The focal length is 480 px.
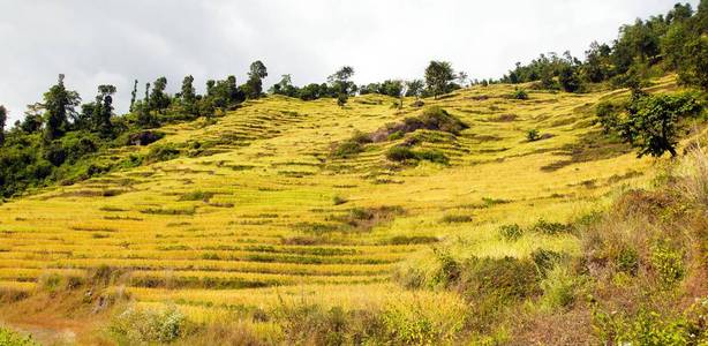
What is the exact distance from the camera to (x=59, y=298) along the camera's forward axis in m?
24.9

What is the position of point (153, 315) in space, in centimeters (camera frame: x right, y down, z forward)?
(-642, 457, 1535)

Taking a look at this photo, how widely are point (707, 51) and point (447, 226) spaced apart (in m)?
57.0

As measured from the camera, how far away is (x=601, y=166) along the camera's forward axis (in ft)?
166

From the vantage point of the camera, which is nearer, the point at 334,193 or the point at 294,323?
the point at 294,323

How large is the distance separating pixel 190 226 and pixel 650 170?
36.7 meters

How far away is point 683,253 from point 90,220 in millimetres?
47545

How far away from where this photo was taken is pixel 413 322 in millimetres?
11125

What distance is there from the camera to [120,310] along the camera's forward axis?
20734mm

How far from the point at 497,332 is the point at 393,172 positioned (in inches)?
2403

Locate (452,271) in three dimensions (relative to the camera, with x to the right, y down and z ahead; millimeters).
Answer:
(3440, 3440, 16703)

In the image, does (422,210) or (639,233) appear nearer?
(639,233)

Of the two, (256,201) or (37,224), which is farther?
(256,201)

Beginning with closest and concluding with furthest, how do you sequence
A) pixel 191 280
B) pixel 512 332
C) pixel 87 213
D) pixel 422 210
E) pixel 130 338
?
pixel 512 332, pixel 130 338, pixel 191 280, pixel 422 210, pixel 87 213

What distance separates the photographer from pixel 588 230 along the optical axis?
13664 mm

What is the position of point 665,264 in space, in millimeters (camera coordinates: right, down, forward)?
(5946, 1748, 9125)

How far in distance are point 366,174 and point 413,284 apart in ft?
167

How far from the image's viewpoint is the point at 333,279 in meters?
26.0

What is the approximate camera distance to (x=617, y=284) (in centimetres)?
998

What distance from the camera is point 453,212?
40.0m

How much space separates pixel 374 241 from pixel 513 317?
25223mm

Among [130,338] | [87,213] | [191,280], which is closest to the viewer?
[130,338]

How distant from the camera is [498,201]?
42719mm
